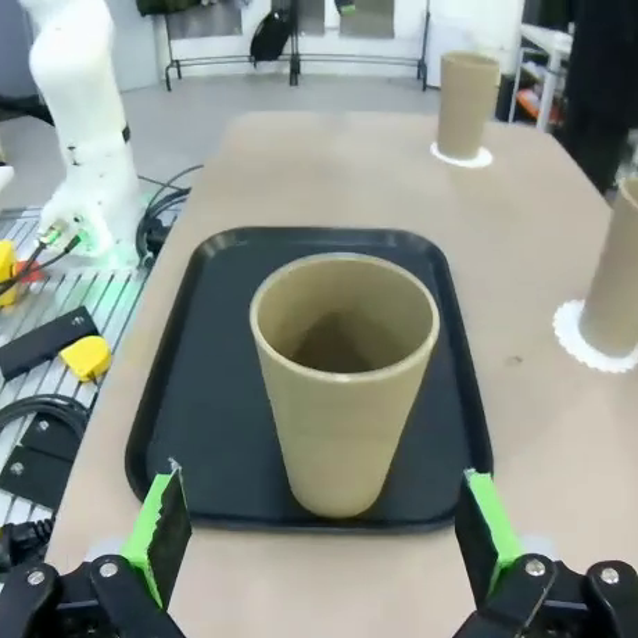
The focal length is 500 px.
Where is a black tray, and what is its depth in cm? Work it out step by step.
Position in the image: (204, 412)
Edges: (150, 376), (474, 381)
Size in pixels = √((474 − 150)² + (381 − 376)²) = 324 px
True size ≈ 26.1 cm
Distance from the camera = focal length × true size ÷ size in pixels = 500 × 26.1 ÷ 324 = 40.3 cm
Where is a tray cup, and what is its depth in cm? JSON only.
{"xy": [346, 325], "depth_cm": 28.4}
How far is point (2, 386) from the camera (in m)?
0.587
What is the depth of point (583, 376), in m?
0.405
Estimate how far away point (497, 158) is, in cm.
71.0
